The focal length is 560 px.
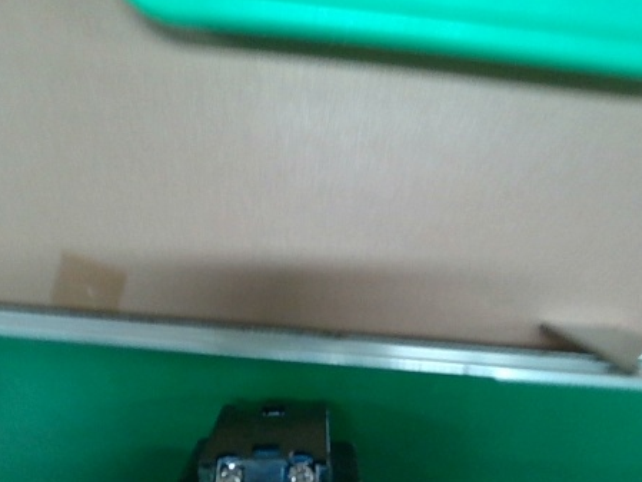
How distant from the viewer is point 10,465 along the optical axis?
6.45 inches

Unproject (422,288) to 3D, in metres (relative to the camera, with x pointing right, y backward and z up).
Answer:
(0.041, -0.226, -0.019)

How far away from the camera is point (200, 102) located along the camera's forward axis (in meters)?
0.224

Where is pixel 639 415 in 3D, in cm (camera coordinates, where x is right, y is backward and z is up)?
(9.3, -15.9, -5.1)

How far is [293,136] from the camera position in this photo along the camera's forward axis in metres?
0.224

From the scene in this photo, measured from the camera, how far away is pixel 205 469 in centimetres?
12.2

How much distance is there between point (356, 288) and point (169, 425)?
95 millimetres

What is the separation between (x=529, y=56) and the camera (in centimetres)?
19.8

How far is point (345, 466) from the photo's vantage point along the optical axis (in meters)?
0.138

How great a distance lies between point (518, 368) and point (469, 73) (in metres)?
0.118

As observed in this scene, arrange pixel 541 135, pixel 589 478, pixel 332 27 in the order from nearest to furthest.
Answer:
pixel 589 478 → pixel 332 27 → pixel 541 135

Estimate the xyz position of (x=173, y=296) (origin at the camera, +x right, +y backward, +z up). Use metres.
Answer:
(-0.061, -0.229, -0.023)

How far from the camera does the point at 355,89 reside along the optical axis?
0.222 m

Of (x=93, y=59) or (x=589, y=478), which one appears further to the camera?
(x=93, y=59)

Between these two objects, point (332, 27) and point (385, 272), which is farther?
point (385, 272)

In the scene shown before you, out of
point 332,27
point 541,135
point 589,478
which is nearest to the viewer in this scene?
point 589,478

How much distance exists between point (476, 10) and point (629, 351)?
137 mm

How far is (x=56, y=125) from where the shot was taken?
226 mm

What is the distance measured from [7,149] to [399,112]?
160 millimetres

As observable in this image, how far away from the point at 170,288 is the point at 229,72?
90mm

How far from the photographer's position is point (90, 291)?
0.755ft

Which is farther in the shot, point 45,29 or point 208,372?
point 45,29

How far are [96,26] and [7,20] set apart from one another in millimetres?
36
